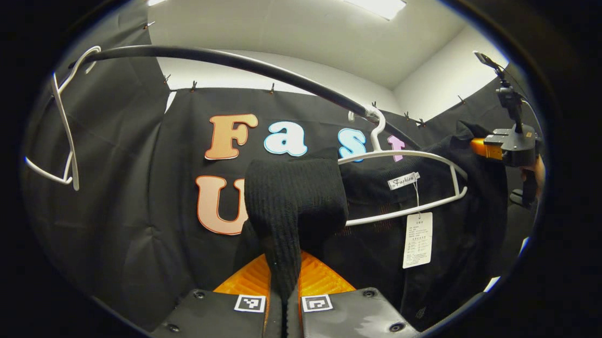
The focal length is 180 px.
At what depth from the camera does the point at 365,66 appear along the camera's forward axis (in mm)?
1851

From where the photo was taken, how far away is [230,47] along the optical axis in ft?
4.405

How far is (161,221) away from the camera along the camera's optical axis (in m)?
0.596

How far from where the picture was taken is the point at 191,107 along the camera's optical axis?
817 millimetres

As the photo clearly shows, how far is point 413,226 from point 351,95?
1.981m

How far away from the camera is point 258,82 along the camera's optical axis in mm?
1089

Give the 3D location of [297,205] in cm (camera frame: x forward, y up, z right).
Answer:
(10.7, -2.6, -0.2)

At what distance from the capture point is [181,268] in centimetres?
57.8

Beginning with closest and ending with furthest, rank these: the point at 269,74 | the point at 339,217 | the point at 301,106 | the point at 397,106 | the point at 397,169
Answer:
the point at 339,217 → the point at 269,74 → the point at 397,169 → the point at 301,106 → the point at 397,106

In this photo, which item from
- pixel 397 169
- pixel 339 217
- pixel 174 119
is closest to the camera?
pixel 339 217

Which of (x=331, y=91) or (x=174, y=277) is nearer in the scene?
(x=331, y=91)

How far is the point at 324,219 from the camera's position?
0.374 feet

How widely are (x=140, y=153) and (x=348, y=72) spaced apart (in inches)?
96.34

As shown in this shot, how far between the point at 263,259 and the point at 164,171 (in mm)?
863

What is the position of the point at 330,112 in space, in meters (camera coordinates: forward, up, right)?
(1.049, 0.406, 0.196)

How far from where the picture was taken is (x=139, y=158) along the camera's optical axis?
54.8 cm

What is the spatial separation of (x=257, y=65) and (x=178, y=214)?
0.831 m

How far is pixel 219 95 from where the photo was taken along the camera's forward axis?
0.901m

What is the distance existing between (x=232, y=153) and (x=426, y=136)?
1.323 meters

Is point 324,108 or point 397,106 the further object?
point 397,106

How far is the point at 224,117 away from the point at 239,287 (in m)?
0.942

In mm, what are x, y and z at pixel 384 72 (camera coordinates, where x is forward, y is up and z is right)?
(1936, 1575, 1266)

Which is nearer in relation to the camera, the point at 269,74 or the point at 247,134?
the point at 269,74
